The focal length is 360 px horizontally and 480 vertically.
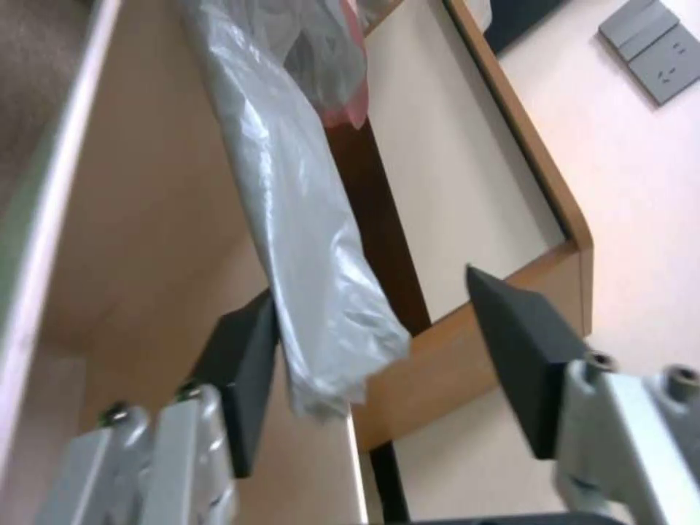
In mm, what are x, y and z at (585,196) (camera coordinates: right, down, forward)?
(417, -89, 624)

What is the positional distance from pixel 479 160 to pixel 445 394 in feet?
0.966

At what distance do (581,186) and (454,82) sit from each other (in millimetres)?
346

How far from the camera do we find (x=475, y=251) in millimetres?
382

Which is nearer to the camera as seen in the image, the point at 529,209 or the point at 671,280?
the point at 529,209

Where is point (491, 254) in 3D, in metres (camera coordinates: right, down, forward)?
(0.148, -0.007, 0.371)

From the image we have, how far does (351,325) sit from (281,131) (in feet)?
0.215

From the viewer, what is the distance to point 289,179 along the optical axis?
144 mm

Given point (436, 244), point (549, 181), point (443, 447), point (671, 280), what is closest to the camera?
point (549, 181)

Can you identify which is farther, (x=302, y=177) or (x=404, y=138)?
(x=404, y=138)

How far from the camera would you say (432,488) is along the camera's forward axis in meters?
0.658

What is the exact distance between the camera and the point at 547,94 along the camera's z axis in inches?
27.68

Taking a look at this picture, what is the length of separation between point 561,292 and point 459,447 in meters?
0.346

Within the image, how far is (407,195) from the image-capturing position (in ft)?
1.465

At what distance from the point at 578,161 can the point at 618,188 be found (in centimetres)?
7.4

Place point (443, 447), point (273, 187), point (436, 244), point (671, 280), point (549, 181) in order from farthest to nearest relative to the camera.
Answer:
point (443, 447) → point (671, 280) → point (436, 244) → point (549, 181) → point (273, 187)

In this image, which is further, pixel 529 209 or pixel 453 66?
pixel 453 66

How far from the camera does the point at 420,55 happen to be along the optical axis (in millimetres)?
487

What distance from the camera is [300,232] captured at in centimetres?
14.1

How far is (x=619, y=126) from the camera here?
0.621 metres

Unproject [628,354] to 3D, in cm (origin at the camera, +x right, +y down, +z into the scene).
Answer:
(42.9, 10.5, 54.4)

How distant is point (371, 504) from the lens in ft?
2.185

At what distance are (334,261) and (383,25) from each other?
48.2cm
